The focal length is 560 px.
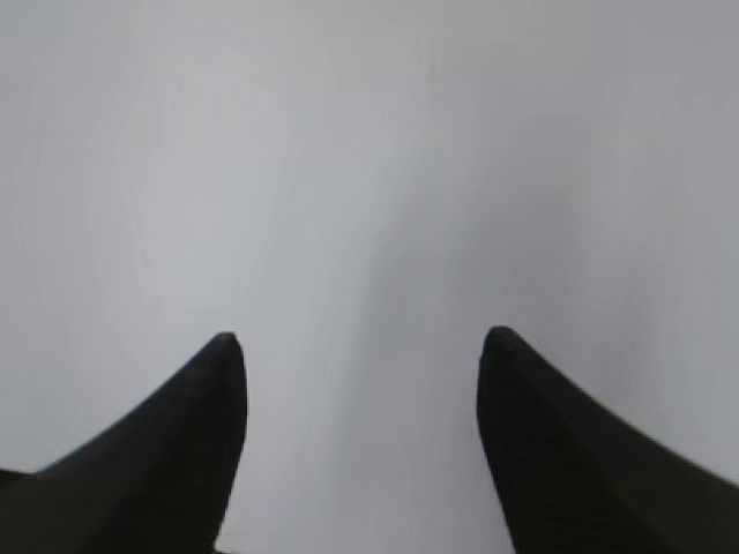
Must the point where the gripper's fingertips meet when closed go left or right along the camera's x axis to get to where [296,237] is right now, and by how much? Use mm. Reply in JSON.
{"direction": "left", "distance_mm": 33}

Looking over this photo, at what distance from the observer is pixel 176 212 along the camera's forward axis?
9.89 inches

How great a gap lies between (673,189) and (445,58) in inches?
4.83

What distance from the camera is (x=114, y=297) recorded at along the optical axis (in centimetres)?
25.3

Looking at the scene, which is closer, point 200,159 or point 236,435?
point 236,435

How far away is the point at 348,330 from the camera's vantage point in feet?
0.857

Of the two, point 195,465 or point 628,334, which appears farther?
point 628,334

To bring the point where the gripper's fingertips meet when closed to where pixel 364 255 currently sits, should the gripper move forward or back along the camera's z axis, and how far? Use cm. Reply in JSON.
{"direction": "forward", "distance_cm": 13.7}

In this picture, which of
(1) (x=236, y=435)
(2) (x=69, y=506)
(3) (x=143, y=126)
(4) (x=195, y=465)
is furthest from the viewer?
(3) (x=143, y=126)

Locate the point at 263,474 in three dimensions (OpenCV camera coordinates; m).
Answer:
(-0.050, 0.102, 0.266)

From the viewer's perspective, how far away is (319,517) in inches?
10.62

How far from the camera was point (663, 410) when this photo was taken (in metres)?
0.275

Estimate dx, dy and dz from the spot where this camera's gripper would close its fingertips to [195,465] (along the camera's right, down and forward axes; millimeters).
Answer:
(-26, 7, -33)

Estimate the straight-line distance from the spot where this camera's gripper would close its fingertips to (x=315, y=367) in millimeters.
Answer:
145

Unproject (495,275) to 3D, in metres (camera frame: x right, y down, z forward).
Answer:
(0.058, 0.009, 0.264)

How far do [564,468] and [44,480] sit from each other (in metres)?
0.067

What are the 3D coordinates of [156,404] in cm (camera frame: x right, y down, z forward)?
(-3.4, 2.3, 8.9)

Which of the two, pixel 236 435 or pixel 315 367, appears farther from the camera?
pixel 315 367

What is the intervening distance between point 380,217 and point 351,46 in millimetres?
76

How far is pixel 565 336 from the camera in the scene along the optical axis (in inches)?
10.56

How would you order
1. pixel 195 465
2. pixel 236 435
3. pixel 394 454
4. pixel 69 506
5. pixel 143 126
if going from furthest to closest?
pixel 394 454 > pixel 143 126 > pixel 236 435 > pixel 195 465 > pixel 69 506

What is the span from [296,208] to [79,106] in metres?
0.101

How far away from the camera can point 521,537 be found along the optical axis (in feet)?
0.323

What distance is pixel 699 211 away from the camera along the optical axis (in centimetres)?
26.7

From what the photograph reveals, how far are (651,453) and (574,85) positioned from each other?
0.715 feet

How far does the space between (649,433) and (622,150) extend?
13.6 cm

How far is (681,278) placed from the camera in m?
0.270
